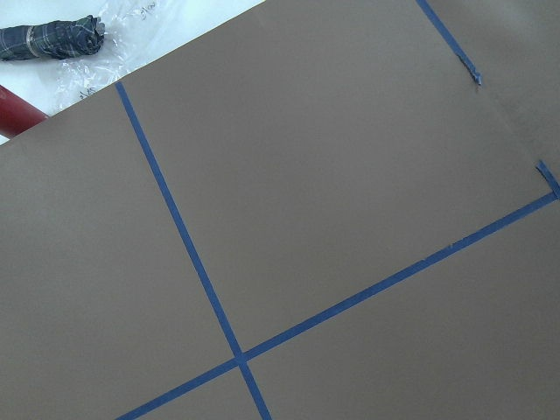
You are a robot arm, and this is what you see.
Question: More than 80 centimeters between the camera and the spot at pixel [118, 172]?
Answer: no

Question: More than 32 centimeters between the camera and the spot at pixel [535, 208]?
Answer: yes

Question: More than 90 centimeters between the camera and the spot at pixel [497, 253]?
Answer: no

Question: More than 90 centimeters between the camera and the spot at pixel [257, 290]?
Answer: no

